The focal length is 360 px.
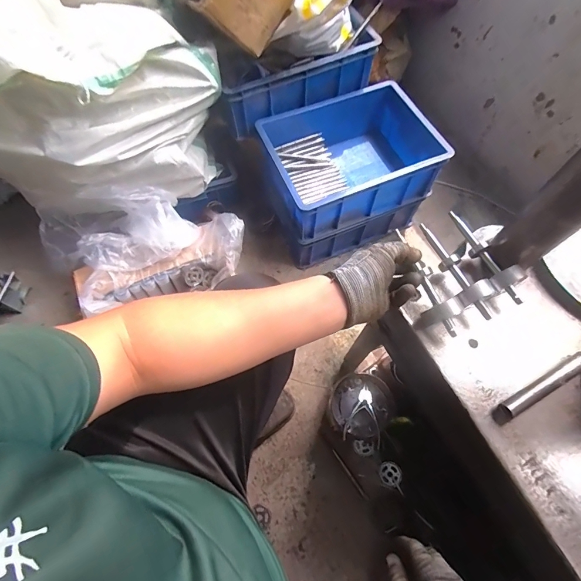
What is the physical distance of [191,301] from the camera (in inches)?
15.37

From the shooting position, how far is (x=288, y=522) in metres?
0.77

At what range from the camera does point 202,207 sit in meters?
1.02

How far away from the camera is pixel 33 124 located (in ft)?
2.23

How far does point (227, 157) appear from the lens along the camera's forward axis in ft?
3.32

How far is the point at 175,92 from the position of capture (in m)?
0.72

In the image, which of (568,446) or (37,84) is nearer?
(568,446)

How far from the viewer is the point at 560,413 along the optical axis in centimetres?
45.4

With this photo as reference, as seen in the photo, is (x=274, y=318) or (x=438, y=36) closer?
(x=274, y=318)

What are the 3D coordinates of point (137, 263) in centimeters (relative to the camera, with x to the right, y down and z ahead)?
(-37.8, -6.6, 88.1)

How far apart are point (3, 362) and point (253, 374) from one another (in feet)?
0.86

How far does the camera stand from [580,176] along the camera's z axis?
1.253 ft

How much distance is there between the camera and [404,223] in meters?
1.05

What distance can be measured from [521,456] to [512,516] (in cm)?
41.1

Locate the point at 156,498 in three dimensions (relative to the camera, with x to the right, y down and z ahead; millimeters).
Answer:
(-128, 198, 341)

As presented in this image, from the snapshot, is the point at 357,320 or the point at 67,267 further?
the point at 67,267

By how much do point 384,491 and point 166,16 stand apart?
1.07 m

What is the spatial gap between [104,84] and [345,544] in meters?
1.00

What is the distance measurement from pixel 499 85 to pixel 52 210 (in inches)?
49.59

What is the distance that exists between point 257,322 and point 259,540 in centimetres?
25.1

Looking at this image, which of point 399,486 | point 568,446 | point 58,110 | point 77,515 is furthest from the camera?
point 399,486

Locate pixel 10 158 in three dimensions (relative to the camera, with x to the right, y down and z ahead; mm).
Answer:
(-555, -263, 711)

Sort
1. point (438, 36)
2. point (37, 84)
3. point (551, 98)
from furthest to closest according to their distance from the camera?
point (438, 36) → point (551, 98) → point (37, 84)
